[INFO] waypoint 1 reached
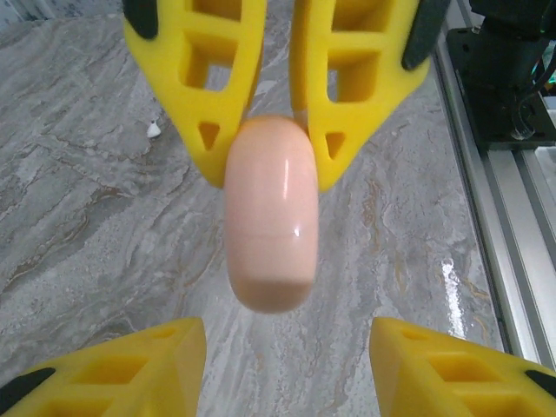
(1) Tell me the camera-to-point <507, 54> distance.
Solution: Approx. 32.4cm
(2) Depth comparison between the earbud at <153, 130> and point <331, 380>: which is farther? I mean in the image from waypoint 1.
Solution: The earbud at <153, 130>
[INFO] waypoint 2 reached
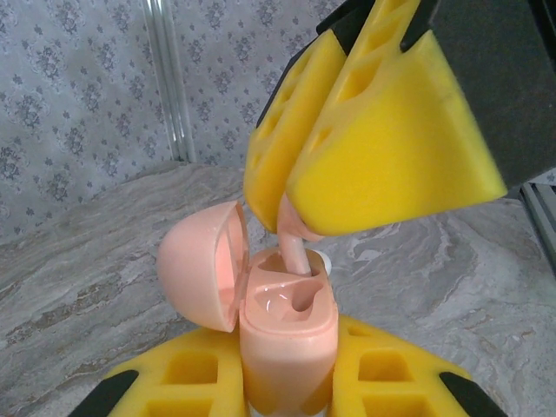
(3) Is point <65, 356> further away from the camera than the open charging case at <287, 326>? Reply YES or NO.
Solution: YES
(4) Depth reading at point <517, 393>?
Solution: Approx. 26.1cm
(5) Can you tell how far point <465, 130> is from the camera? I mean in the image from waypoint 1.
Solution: Approx. 34.5cm
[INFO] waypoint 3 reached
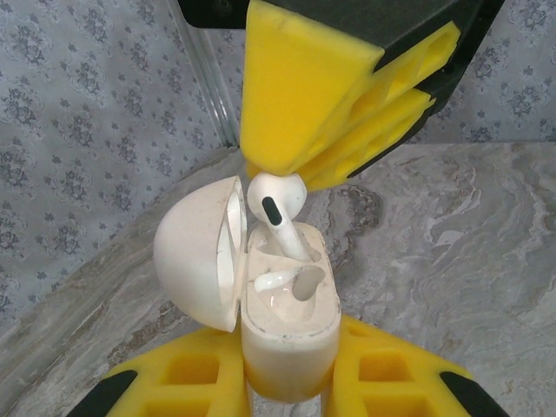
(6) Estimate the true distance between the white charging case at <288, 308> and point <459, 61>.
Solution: Approx. 10.4cm
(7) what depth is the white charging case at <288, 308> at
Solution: Approx. 6.9cm
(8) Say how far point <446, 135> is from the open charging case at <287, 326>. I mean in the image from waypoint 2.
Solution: Approx. 4.6cm
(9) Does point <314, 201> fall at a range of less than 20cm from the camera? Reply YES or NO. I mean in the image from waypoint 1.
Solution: YES
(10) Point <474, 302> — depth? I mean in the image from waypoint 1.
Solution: Approx. 25.2cm
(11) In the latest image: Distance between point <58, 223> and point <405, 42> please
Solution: Approx. 58.1cm
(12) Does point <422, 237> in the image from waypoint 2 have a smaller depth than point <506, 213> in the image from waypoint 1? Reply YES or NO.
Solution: NO
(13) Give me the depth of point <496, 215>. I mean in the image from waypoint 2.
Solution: Approx. 50.2cm
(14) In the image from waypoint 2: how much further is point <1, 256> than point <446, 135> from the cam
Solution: Approx. 40.0cm
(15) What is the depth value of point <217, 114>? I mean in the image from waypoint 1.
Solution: Approx. 7.1cm
